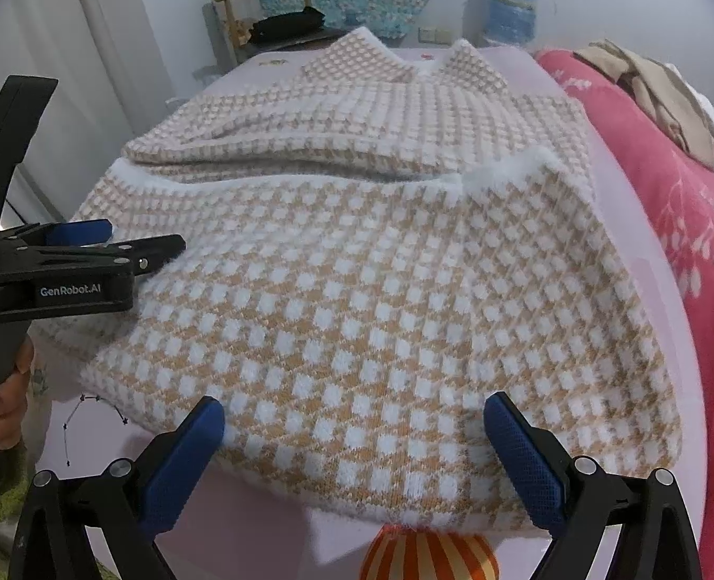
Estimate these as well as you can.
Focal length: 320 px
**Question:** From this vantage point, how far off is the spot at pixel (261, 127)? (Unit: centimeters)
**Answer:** 23.4 cm

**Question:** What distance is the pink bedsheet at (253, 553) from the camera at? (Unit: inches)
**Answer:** 3.8 in

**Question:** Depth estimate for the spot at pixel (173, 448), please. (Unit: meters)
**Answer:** 0.070 m

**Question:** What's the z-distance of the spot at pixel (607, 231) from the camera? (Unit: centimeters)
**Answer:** 12.8 cm

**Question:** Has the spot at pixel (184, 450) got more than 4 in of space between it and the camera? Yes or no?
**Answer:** No

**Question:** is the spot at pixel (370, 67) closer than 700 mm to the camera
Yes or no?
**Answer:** Yes

